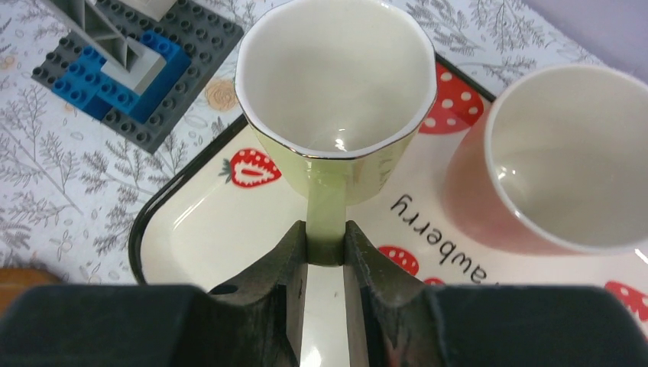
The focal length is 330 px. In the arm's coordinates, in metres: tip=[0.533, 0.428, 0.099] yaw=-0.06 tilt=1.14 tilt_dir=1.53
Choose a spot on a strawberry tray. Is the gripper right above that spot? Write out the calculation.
Strawberry tray: pixel (217, 218)
Where the gripper would land: (325, 227)
Error right in the image ≈ -0.083 m
Error up in the image ≈ 0.021 m
Image right, in the arm's axes = (cos(yaw), sin(yaw)) = (cos(-0.06), sin(-0.06)) = (0.998, -0.060)
Image up, in the arm's axes = (-sin(yaw), cos(yaw)) = (0.060, 0.998)
Move = error right · image right + error up · image up = -0.083 · (0.998, -0.060) + 0.021 · (0.060, 0.998) = (-0.082, 0.026) m
Target = tip + move = (0.533, 0.428) + (-0.082, 0.026) = (0.451, 0.454) m
Length of the move = √((-0.082)² + 0.026²) = 0.086 m
Lined up (within 0.02 m)? 0.086 ≥ 0.02, so no
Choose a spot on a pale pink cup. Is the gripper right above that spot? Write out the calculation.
Pale pink cup: pixel (545, 187)
Where the gripper would land: (325, 227)
Error right in the image ≈ 0.135 m
Error up in the image ≈ 0.031 m
Image right, in the arm's axes = (cos(yaw), sin(yaw)) = (cos(-0.06), sin(-0.06)) = (0.998, -0.060)
Image up, in the arm's axes = (-sin(yaw), cos(yaw)) = (0.060, 0.998)
Move = error right · image right + error up · image up = 0.135 · (0.998, -0.060) + 0.031 · (0.060, 0.998) = (0.137, 0.023) m
Target = tip + move = (0.533, 0.428) + (0.137, 0.023) = (0.670, 0.451) m
Length of the move = √(0.137² + 0.023²) = 0.139 m
Lined up (within 0.02 m)? 0.139 ≥ 0.02, so no
